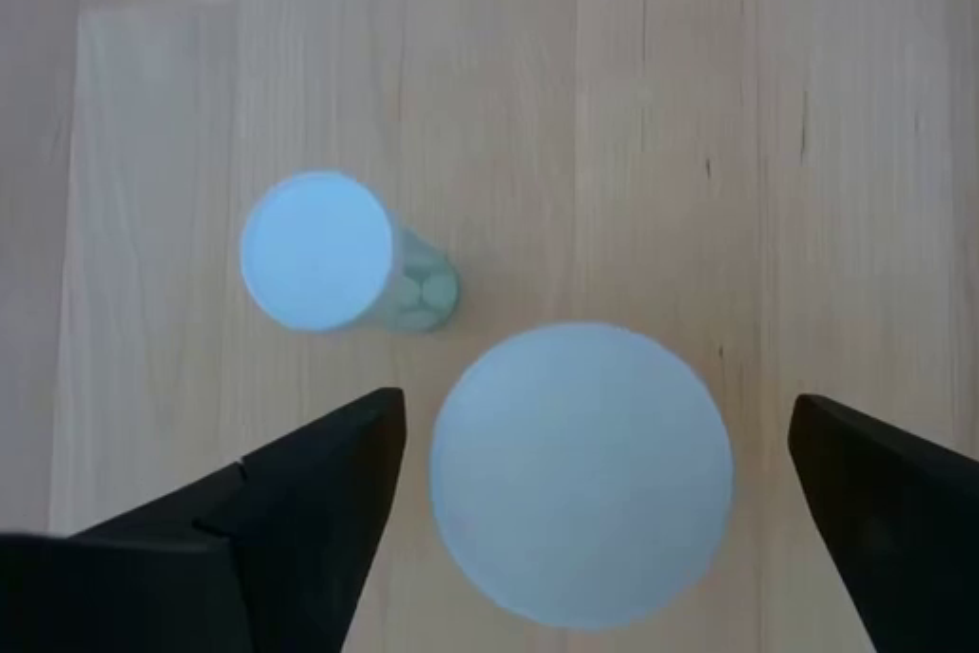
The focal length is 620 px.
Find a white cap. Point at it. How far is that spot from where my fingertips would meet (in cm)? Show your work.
Where the fingertips would meet: pixel (601, 425), depth: about 11.0 cm
White cap: pixel (317, 243), depth: about 10.1 cm
Forward = object depth - fingertip depth = 10.1 - 11.0 = -0.9 cm
Right of the fingertips: about -4.7 cm
Down from the fingertips: about -3.1 cm
Total distance = sqrt(forward^2 + right^2 + down^2) = sqrt((-0.9)^2 + (-4.7)^2 + (-3.1)^2) = 5.7 cm
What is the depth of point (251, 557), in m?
0.06
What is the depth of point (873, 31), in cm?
15.6
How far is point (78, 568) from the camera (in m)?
0.04
